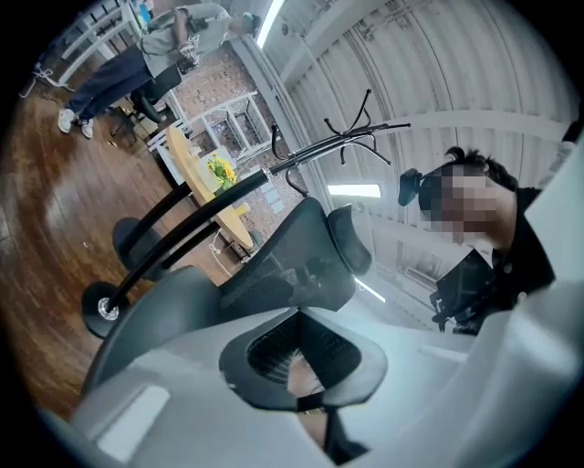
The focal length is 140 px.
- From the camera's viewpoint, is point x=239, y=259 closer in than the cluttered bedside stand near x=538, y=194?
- cluttered bedside stand not visible
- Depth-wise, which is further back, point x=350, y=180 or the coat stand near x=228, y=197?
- point x=350, y=180
